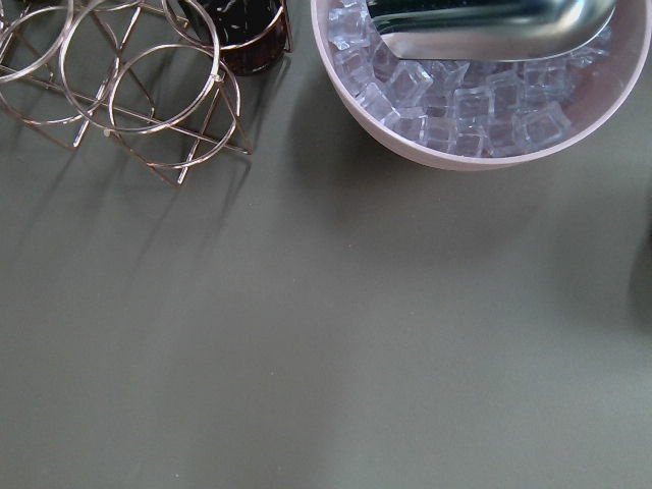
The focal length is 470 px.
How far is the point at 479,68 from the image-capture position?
31.1 centimetres

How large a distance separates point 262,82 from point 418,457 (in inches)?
12.15

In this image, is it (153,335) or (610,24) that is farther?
(153,335)

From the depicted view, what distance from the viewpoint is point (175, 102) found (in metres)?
0.38

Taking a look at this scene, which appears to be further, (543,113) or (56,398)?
(56,398)

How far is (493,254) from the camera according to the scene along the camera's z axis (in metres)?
0.35

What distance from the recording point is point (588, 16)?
0.27 metres

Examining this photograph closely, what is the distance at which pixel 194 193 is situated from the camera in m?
0.37

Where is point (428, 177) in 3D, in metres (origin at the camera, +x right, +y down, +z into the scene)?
(0.078, -0.050, 0.364)

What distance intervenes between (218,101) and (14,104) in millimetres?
166

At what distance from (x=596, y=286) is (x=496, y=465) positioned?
0.15m

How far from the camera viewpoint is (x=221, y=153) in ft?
1.22

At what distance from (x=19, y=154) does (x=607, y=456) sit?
0.50 meters

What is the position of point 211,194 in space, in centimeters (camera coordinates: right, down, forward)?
(-9.0, -3.8, 36.5)

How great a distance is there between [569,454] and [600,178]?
0.21 metres

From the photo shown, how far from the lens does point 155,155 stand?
371 mm

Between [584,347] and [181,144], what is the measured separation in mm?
341

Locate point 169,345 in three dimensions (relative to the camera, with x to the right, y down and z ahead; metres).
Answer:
(-0.117, 0.076, 0.349)

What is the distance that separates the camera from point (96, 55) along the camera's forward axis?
0.39 metres

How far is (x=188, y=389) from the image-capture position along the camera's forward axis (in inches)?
13.53
